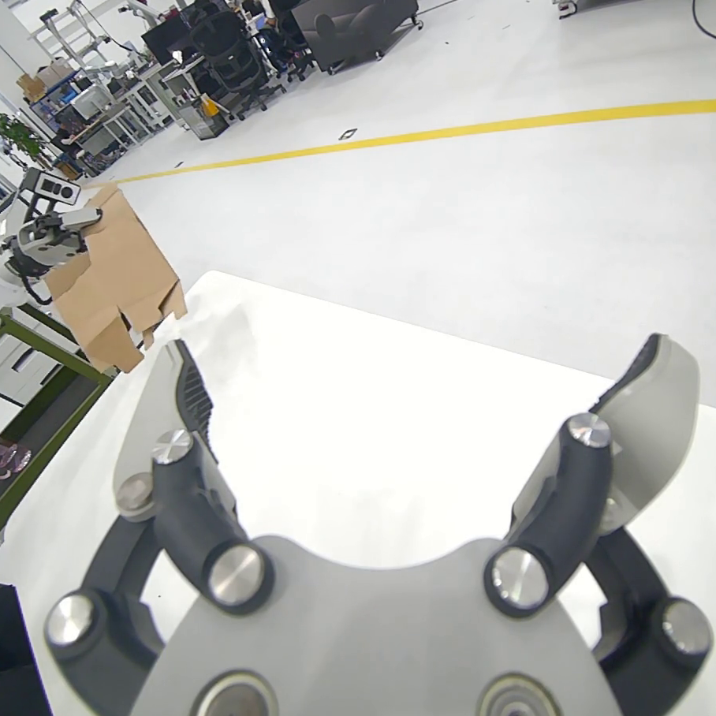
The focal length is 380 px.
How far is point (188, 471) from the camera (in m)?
0.074
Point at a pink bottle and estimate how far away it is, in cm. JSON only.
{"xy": [2, 458], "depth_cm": 85.4}
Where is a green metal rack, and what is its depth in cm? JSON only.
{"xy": [31, 429], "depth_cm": 102.7}
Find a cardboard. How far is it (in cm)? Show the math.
Position in the image: (118, 288)
Edge pixels: (61, 315), (159, 249)
Apparent size = √((159 - 61)² + (315 - 249)²) = 118 px
Actual size ≈ 15.9 cm
Depth = focal length × actual size / apparent size = 380 × 15.9 / 118 = 51.2 cm
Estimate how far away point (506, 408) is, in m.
0.359
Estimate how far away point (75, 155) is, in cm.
420.8
